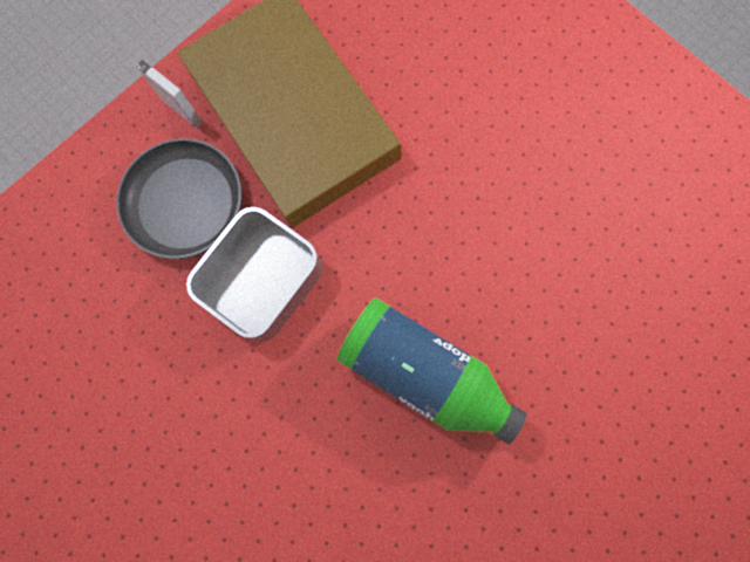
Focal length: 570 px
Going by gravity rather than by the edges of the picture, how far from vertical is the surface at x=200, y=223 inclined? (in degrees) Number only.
90
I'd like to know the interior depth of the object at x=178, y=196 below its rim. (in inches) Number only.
0.7
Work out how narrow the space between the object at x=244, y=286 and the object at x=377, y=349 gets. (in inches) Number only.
2.3
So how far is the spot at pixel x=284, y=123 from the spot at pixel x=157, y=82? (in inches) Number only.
4.5
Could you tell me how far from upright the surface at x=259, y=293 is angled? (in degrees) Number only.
90
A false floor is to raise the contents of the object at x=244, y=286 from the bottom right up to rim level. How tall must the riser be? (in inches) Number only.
1.6
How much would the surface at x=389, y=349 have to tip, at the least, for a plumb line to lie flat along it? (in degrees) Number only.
86
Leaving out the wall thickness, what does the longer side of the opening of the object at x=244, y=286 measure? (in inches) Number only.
3.6
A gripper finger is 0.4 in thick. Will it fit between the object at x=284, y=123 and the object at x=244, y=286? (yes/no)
No
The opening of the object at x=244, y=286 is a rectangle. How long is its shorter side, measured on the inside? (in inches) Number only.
3.1
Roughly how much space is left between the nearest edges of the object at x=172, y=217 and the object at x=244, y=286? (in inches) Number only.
0.3
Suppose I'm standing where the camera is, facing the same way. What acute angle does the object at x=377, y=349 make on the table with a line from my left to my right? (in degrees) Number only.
32
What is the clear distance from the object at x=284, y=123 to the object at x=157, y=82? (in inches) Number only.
0.6
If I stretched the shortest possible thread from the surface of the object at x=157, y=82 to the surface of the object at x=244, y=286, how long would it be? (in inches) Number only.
4.5
